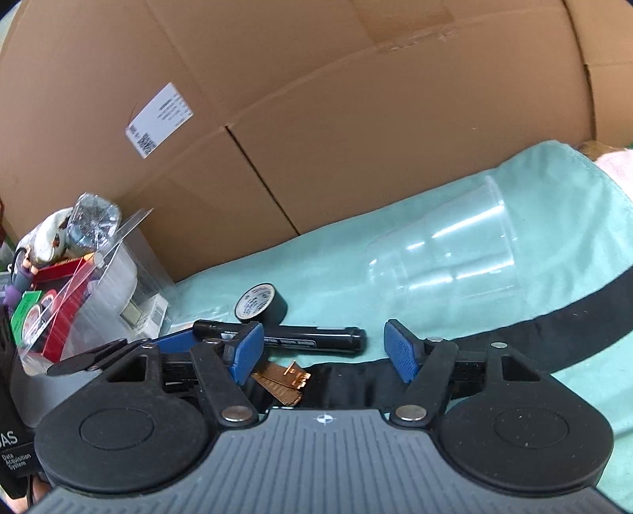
Between the surface at x=514, y=172 and the surface at x=544, y=235, the one closer to the camera is the surface at x=544, y=235.
Of the surface at x=141, y=438 and the surface at x=306, y=184, the one sitting further away is the surface at x=306, y=184.
Seen from the camera, the surface at x=307, y=68 lies at a depth of 19.6 centimeters.
From the lens, the surface at x=500, y=288 is about 14.9 centimeters away.
The distance between the lens and the surface at x=416, y=177 is 24.9 centimeters.
